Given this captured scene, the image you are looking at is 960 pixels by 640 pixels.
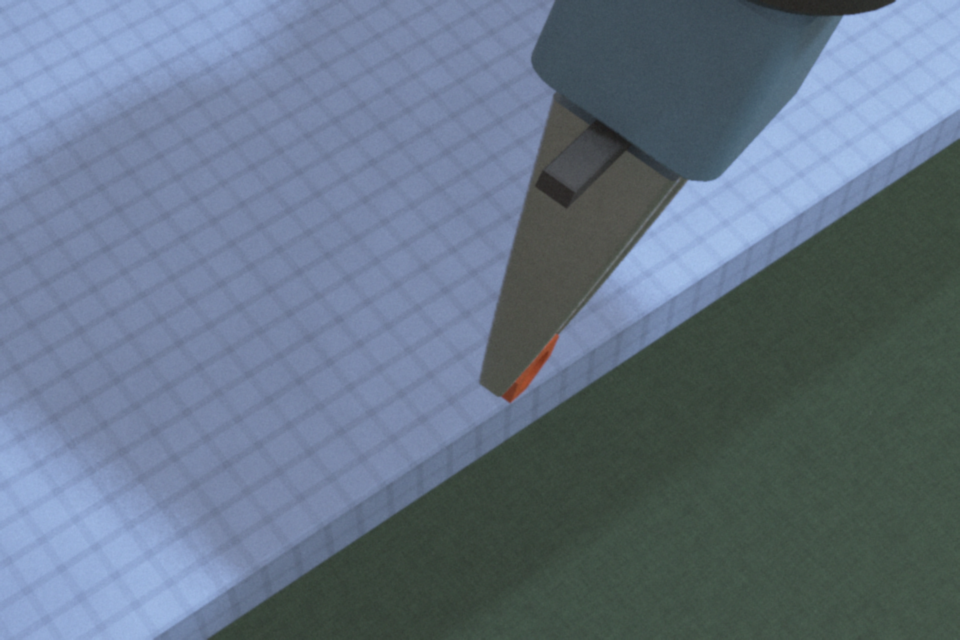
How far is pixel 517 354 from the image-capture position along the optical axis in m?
0.421

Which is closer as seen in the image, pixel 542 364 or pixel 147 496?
pixel 542 364

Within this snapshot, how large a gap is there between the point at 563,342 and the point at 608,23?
11.74 inches

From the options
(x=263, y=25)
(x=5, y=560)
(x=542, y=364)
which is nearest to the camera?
(x=542, y=364)

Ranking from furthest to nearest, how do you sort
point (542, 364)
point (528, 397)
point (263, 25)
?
point (263, 25), point (528, 397), point (542, 364)

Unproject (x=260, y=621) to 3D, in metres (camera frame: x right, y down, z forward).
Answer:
(-0.184, 0.252, 1.411)

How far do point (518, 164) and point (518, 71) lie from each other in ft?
0.160

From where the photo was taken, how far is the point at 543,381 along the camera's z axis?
0.623 metres

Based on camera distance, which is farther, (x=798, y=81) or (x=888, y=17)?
(x=888, y=17)

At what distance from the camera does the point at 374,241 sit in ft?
2.143

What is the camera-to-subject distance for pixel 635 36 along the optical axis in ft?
1.107

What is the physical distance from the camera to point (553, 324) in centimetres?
40.7

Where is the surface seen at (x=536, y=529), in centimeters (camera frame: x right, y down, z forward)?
(4.9, 18.1, 146.0)

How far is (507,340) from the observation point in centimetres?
42.0

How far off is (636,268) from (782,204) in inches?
2.63

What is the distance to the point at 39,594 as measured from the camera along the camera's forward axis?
1.879 feet

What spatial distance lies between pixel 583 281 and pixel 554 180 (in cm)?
5.5

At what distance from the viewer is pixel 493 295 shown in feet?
2.102

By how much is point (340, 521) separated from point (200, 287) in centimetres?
11.1

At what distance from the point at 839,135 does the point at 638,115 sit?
1.171 ft

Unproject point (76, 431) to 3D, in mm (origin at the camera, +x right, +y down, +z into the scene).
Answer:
(-145, 40, 607)

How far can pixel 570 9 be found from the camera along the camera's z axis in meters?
0.343

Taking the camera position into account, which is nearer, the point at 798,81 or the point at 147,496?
the point at 798,81
